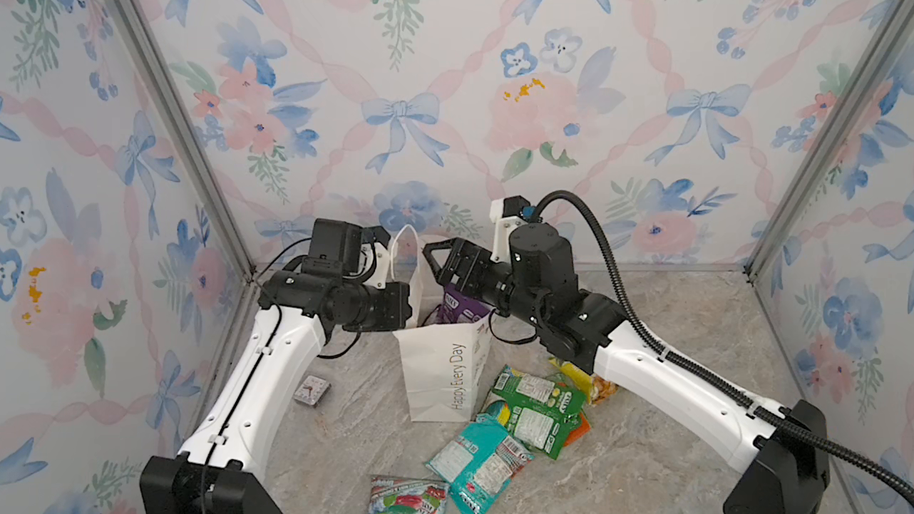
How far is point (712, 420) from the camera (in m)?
0.507
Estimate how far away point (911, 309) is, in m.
0.830
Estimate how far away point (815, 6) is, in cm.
84.3
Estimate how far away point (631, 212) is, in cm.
116.1
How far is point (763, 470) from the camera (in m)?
0.460
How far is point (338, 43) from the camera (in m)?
0.891
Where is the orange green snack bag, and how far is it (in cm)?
(584, 428), 95.1 cm
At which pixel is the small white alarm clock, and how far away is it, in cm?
(314, 389), 99.8 cm
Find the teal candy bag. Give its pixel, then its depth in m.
(483, 462), 0.897 m
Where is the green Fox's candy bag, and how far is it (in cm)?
(542, 410), 94.6 cm
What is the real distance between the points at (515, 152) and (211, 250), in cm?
67.0
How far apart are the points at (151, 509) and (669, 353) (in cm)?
49.6
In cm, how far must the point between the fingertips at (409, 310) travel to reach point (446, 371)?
11.4
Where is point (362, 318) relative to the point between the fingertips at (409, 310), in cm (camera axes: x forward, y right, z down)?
-13.6, -4.6, 1.3
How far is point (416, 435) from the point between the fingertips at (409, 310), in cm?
26.1
